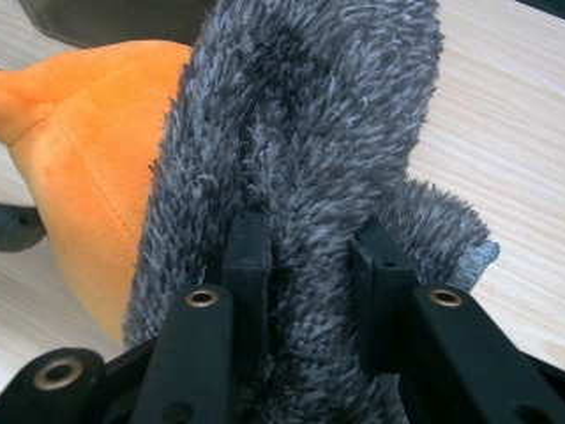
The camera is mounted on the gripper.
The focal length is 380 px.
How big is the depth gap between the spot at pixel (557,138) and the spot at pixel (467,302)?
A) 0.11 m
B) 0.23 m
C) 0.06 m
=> B
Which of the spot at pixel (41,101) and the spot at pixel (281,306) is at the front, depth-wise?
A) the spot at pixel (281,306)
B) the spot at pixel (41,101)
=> A
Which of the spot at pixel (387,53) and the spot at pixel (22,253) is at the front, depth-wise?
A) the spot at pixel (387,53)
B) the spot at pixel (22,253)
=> A
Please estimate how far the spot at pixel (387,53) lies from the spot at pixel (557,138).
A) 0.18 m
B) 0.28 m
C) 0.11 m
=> B
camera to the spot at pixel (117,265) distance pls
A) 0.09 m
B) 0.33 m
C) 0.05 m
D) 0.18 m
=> A
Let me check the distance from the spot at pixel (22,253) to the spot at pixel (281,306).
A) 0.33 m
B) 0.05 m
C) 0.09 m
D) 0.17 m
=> D
